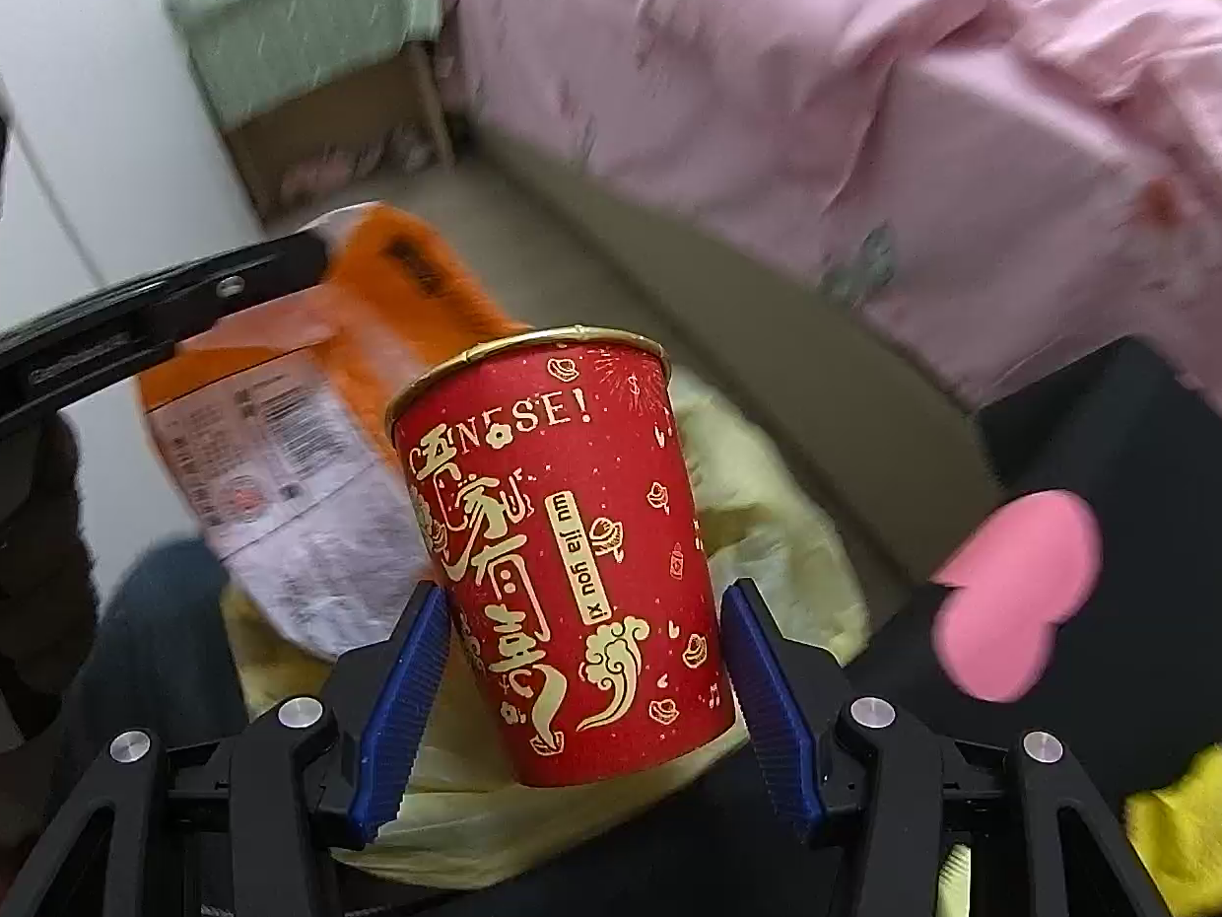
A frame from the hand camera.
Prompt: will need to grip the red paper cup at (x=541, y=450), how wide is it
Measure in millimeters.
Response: About 51 millimeters across.

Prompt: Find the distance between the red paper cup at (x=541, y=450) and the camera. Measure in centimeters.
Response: 11.0 centimeters from the camera.

